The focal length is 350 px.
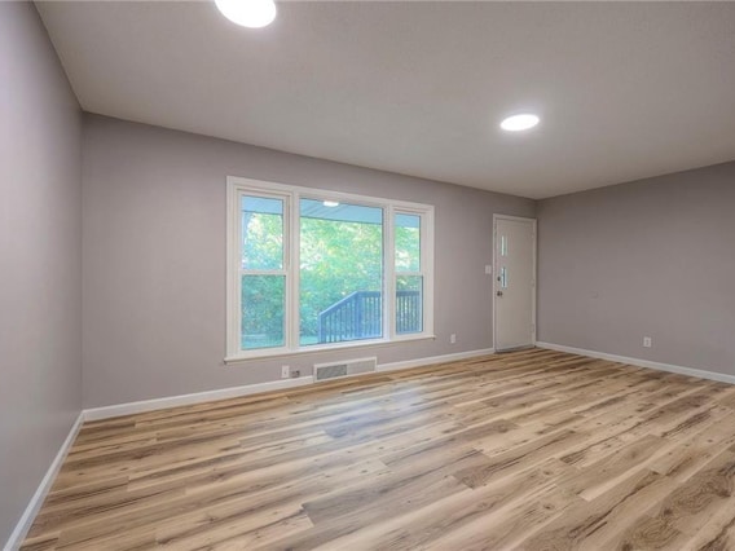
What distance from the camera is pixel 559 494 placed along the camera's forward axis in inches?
71.9

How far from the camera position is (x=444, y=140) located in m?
3.20

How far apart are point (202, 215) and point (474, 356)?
3.80 metres

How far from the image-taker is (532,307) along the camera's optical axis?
5.61 meters

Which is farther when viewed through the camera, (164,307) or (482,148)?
(482,148)

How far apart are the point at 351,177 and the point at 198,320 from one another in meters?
2.14

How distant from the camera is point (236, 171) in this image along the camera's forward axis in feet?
10.5

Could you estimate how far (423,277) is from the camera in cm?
447

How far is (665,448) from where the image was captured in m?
2.33

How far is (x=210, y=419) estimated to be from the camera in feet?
8.78

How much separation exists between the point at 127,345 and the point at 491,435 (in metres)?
2.83

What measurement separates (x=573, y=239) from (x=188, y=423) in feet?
17.4

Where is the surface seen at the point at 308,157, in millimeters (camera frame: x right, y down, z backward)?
(-612, -1214, -3586)

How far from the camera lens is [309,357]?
11.7 feet

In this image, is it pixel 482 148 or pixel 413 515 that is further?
pixel 482 148

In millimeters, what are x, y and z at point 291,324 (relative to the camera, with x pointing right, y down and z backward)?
(-763, 484, -3484)

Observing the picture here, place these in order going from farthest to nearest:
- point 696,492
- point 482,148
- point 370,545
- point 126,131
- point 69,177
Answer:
1. point 482,148
2. point 126,131
3. point 69,177
4. point 696,492
5. point 370,545

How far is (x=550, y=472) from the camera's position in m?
2.02

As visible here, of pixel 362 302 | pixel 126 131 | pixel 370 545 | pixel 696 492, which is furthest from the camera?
pixel 362 302

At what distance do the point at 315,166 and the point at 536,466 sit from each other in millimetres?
3135

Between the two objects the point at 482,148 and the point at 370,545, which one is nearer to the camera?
the point at 370,545

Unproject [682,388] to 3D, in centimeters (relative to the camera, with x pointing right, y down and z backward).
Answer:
(314, 113, -360)

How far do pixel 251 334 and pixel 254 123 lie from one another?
187 cm
